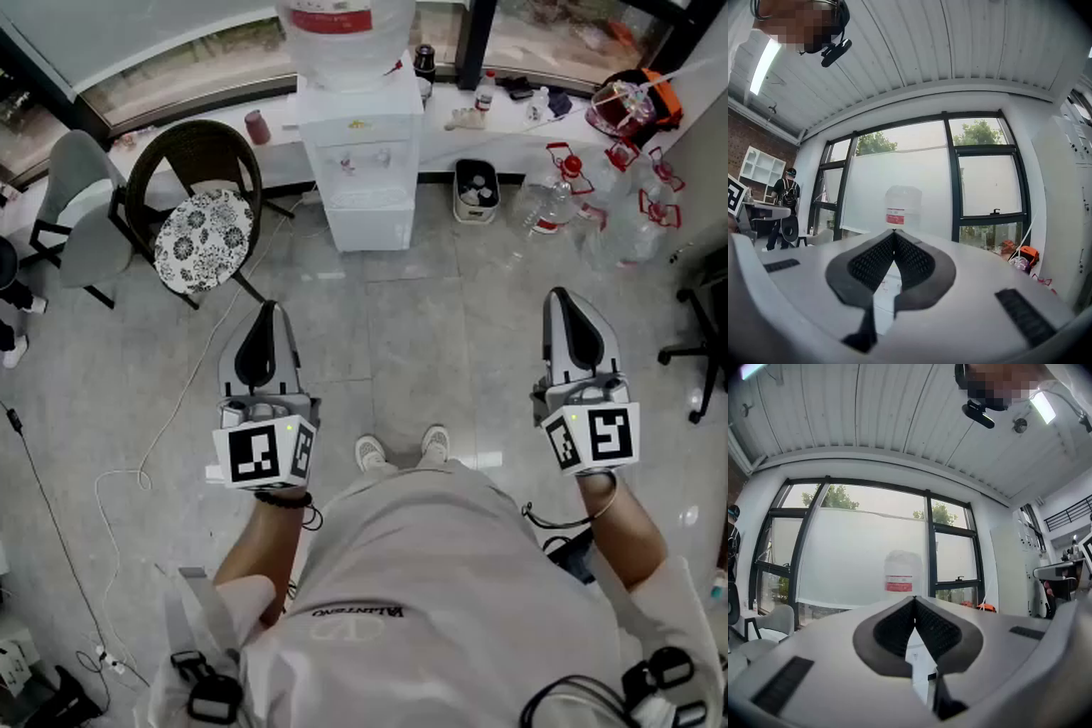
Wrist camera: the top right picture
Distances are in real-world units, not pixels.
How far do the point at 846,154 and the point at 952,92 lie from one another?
200.6 centimetres

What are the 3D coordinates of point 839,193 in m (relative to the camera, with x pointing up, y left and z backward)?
(-0.191, 1.141, -1.534)

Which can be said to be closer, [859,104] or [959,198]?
[959,198]

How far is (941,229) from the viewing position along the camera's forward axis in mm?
1152

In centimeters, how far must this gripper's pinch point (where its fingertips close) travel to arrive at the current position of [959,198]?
117.0

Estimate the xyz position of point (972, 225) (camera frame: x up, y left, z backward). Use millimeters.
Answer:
(-471, -678, -1057)

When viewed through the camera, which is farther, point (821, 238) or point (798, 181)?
point (798, 181)

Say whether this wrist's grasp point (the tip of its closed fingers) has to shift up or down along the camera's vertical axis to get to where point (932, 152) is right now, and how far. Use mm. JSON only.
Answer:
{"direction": "up", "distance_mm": 441}

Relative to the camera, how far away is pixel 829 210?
1573 mm

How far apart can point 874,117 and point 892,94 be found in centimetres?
47.5

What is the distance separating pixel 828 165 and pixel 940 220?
89.35 inches

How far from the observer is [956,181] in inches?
46.21

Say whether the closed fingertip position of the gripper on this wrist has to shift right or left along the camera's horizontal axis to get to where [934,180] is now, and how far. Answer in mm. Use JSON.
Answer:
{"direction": "right", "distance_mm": 312}

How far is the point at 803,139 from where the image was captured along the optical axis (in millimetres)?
1913

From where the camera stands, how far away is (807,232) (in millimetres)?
1486

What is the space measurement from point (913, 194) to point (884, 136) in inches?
54.95

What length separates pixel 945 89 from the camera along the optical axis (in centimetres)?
116.0

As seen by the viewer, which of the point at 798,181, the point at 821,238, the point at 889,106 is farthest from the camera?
the point at 798,181

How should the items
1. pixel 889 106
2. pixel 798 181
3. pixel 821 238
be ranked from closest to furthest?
pixel 821 238
pixel 889 106
pixel 798 181

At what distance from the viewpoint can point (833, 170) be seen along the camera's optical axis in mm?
1858

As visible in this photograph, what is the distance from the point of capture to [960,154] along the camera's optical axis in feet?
4.119

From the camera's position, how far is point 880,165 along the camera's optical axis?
1.561 meters

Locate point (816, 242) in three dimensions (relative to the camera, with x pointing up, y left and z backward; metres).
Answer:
(-0.824, 1.196, -0.993)

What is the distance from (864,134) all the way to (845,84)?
37.13 inches

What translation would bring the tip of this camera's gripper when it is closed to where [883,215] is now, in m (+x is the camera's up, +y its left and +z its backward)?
(-0.394, 0.328, -1.257)

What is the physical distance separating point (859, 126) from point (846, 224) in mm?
1762

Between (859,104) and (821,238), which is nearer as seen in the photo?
(821,238)
